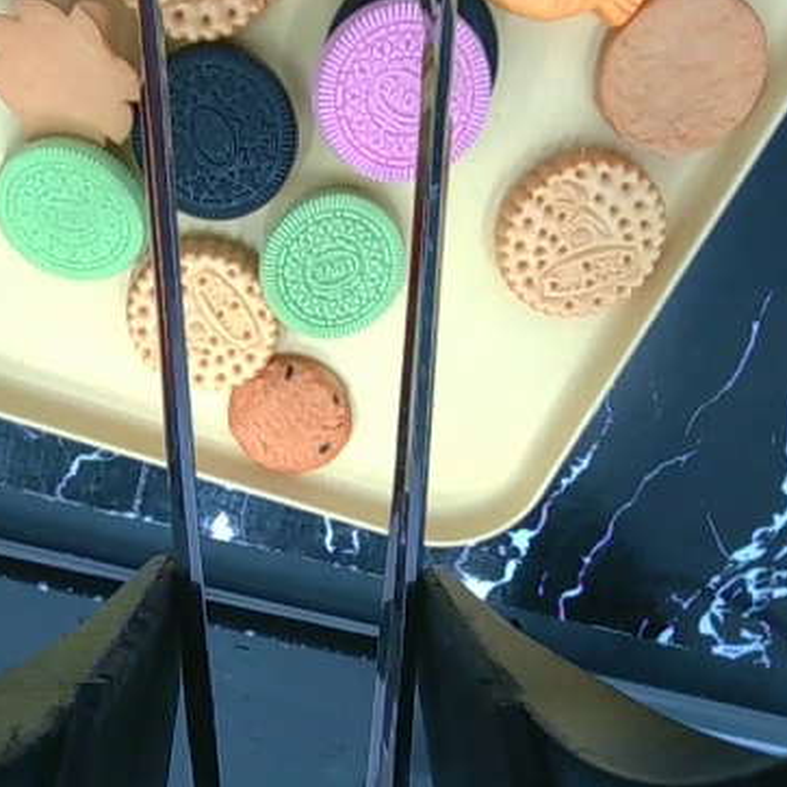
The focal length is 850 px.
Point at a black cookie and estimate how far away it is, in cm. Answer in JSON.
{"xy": [230, 133], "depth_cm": 22.8}
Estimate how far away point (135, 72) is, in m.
0.21
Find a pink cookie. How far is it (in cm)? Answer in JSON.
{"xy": [378, 81], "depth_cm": 21.5}
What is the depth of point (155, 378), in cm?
28.3
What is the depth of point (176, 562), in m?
0.14
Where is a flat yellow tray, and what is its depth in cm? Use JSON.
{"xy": [519, 419], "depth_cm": 29.0}
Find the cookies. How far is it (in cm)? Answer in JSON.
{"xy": [334, 263], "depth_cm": 24.9}
